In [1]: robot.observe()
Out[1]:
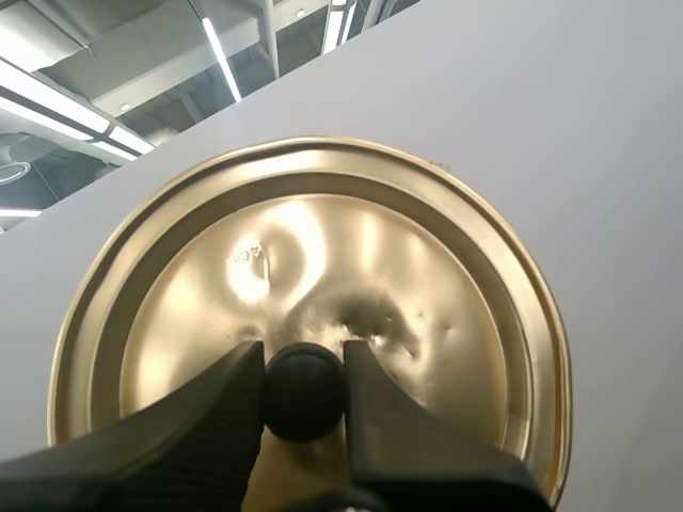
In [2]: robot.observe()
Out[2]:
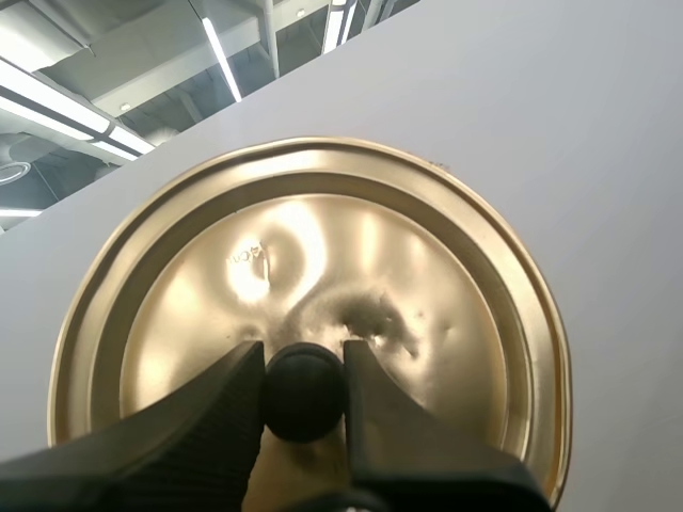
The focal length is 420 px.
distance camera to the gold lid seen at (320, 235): 0.145 meters.
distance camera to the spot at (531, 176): 0.418 meters.
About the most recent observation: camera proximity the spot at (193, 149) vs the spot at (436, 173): The spot at (436, 173).
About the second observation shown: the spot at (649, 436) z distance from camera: 0.449 meters.
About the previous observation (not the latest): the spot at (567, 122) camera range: 0.426 meters.
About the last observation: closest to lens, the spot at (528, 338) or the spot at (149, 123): The spot at (528, 338).
